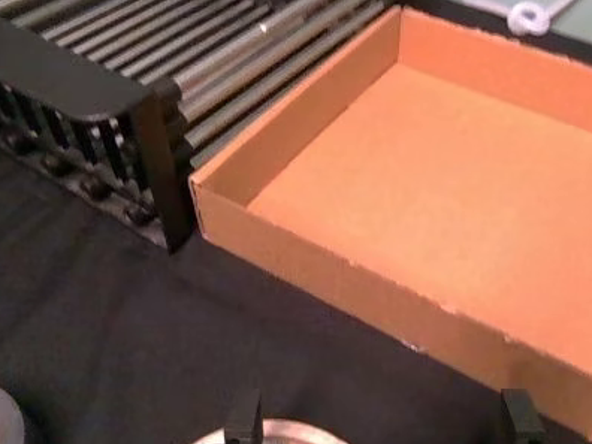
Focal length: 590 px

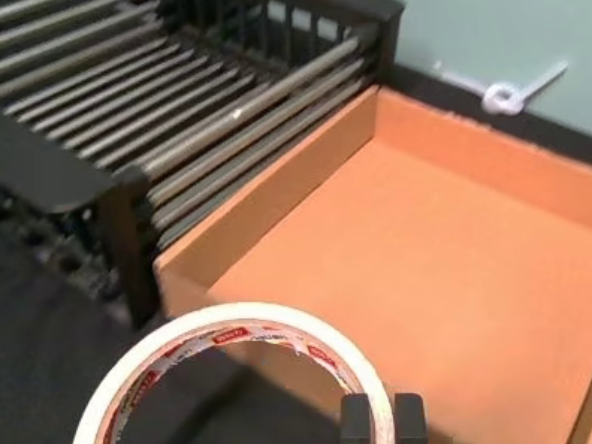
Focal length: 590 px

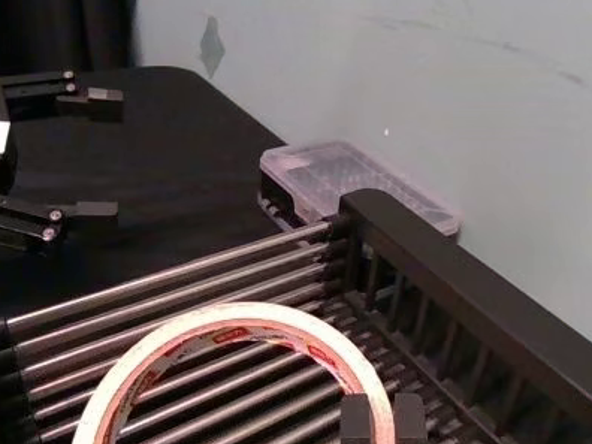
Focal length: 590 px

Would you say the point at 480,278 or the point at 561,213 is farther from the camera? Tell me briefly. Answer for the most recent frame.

The point at 561,213 sits farther back.

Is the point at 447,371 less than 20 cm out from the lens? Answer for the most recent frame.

No

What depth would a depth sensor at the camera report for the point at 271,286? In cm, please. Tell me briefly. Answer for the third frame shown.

It's 36.5 cm away.

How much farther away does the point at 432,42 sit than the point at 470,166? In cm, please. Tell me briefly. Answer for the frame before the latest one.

by 9.7 cm

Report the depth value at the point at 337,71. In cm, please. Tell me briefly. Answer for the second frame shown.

36.0 cm from the camera.

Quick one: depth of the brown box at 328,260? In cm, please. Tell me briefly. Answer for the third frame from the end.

Its depth is about 24.2 cm.

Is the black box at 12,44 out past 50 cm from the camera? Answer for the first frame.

No

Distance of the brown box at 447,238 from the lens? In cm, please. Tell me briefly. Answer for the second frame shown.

I'd say 33.8 cm.

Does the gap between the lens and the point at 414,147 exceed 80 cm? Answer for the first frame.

No

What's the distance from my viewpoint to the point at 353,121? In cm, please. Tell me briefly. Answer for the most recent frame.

Roughly 52.6 cm from the viewpoint.

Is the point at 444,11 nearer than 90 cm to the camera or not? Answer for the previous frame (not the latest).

Yes

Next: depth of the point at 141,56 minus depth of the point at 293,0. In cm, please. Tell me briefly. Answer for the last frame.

47.5 cm behind.

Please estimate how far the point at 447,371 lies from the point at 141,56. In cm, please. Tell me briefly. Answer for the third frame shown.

Close to 87.4 cm.

